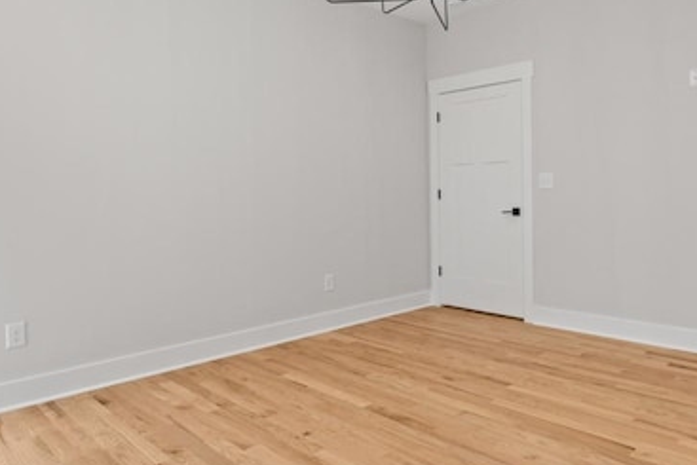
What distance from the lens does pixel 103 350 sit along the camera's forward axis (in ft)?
11.0

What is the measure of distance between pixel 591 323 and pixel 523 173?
1.31m

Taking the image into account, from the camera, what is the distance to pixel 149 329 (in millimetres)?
3525

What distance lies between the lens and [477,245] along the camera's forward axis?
478 centimetres

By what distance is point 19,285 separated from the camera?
3.07 m

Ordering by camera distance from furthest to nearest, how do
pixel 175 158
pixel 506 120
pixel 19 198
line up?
1. pixel 506 120
2. pixel 175 158
3. pixel 19 198

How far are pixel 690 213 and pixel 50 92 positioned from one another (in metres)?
4.05

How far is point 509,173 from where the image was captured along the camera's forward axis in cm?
447

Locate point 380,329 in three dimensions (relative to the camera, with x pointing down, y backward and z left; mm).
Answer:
(768, -4362, -280)

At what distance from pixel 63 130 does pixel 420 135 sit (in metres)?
2.98

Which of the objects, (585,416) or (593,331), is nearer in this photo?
(585,416)

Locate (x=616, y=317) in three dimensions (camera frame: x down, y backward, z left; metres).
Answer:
(0.63, -3.85, -2.00)

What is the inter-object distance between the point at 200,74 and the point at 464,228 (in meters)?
2.62

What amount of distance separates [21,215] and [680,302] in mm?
4094

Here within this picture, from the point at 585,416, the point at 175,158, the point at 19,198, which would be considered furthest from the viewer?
the point at 175,158

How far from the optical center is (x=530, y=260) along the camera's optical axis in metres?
4.35

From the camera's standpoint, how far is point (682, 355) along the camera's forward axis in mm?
3377

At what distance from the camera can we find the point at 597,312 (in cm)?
396

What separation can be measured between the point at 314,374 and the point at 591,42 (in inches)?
123

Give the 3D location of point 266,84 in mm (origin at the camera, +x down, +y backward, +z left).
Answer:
(-1108, -3977, 588)

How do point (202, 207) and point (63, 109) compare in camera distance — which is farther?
point (202, 207)

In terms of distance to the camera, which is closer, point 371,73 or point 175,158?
point 175,158

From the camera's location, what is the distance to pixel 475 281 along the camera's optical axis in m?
4.81
